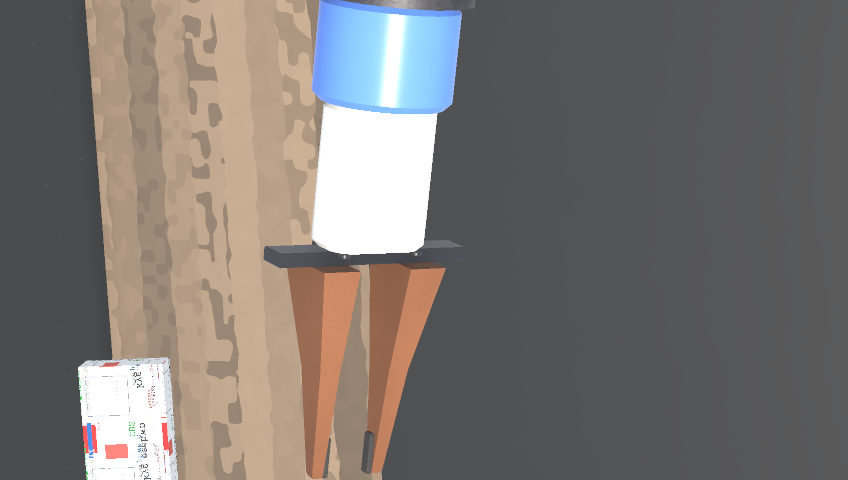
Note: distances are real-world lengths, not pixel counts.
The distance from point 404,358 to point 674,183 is 0.145 m.
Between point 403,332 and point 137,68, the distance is 3.505 m.
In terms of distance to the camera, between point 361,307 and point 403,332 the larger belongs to point 361,307.
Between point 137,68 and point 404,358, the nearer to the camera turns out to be point 404,358.
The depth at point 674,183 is 0.957 m.
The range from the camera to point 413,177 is 0.889 m.
